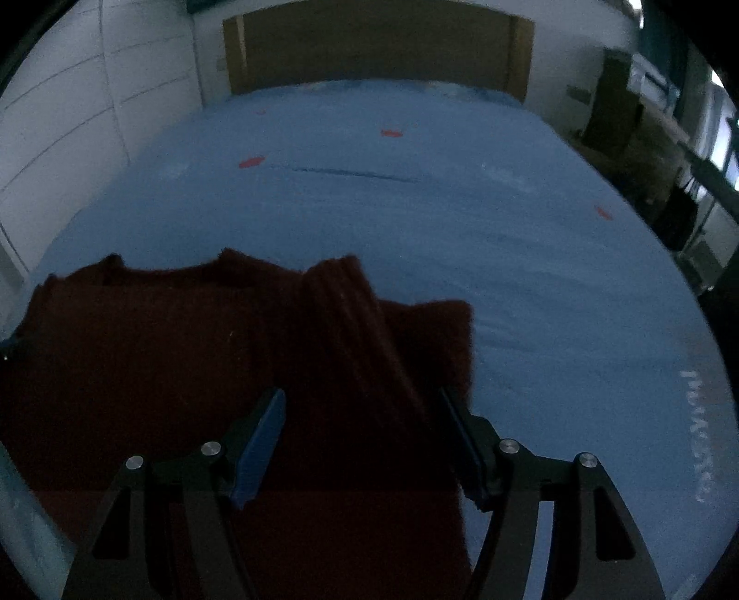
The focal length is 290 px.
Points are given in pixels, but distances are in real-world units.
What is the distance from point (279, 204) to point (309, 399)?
0.22 meters

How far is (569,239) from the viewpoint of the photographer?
248 mm

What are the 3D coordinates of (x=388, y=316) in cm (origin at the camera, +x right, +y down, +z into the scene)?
(1.2, 0.1, 13.5)

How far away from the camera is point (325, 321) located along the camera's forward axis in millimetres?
131

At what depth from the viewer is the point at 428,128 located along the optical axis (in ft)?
1.50

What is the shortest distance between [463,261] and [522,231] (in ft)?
0.31

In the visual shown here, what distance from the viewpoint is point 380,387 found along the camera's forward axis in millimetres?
115

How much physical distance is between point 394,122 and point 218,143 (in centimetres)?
35.7

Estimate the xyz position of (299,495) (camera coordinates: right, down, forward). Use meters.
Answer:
(-0.026, 0.074, 0.098)

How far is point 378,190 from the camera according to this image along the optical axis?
28.4cm

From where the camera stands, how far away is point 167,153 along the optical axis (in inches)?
18.51

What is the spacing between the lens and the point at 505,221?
0.841 ft

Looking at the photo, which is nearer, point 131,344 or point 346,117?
point 131,344

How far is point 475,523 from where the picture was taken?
105 millimetres

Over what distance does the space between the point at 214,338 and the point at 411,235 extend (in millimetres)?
175

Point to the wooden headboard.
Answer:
[379, 51]

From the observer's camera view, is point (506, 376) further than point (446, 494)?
Yes

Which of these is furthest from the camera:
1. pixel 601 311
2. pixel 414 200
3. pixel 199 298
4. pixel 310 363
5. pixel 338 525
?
pixel 414 200

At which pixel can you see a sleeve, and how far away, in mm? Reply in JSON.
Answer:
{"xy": [351, 323], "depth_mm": 129}
